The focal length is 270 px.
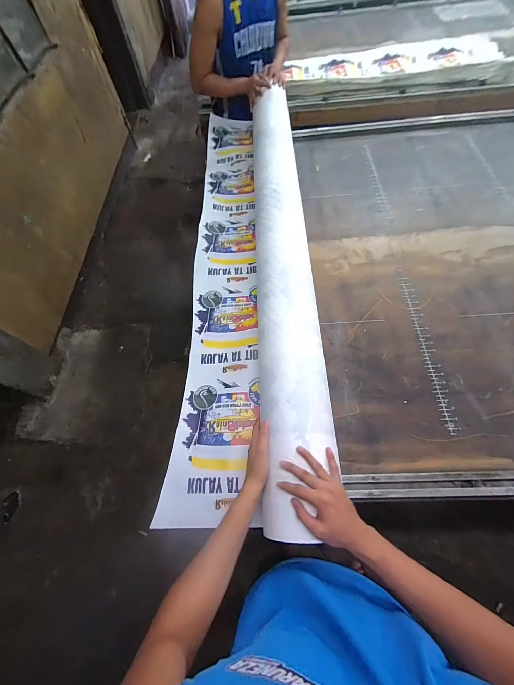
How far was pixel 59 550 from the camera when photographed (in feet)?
4.563

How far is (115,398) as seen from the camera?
67.13 inches

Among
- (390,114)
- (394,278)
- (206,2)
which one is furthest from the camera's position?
(390,114)

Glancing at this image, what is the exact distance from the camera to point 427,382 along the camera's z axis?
0.765 meters

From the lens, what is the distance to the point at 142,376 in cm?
176.1

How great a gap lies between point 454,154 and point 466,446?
4.482 ft

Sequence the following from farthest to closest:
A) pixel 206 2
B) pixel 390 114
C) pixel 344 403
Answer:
pixel 390 114, pixel 206 2, pixel 344 403

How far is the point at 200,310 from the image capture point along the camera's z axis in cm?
92.8

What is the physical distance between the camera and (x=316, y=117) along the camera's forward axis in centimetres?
185.6

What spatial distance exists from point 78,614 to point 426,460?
1.673 m

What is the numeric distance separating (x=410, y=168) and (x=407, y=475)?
54.00 inches

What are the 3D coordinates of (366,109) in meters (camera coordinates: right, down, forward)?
(0.757, -1.615, 1.842)

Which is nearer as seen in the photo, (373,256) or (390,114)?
(373,256)

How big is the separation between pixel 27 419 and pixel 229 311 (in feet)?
5.177

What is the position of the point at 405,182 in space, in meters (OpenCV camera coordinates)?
(0.679, -0.734, 1.216)

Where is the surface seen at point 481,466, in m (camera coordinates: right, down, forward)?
(0.542, 0.301, 0.642)

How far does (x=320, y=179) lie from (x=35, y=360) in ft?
6.242

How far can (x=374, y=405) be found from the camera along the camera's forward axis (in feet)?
2.442

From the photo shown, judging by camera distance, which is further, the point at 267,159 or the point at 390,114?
the point at 390,114

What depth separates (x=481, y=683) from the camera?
23.2cm

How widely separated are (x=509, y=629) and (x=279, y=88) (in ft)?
6.210

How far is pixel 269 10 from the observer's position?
3.992 feet

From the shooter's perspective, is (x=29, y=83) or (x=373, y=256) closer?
(x=373, y=256)
